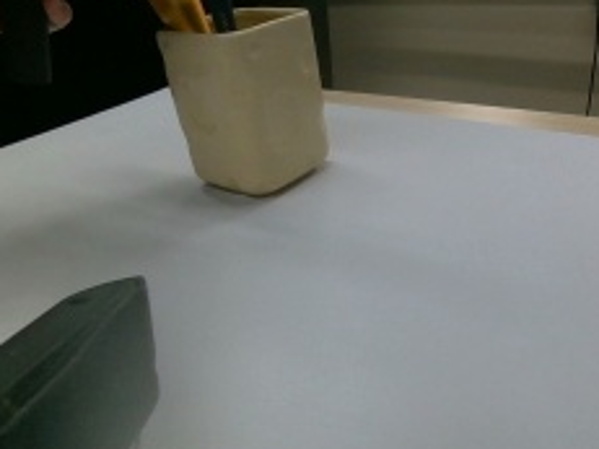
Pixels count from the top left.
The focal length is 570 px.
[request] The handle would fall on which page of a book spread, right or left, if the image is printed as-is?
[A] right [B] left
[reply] [B]
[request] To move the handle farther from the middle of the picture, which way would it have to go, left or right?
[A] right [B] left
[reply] [B]
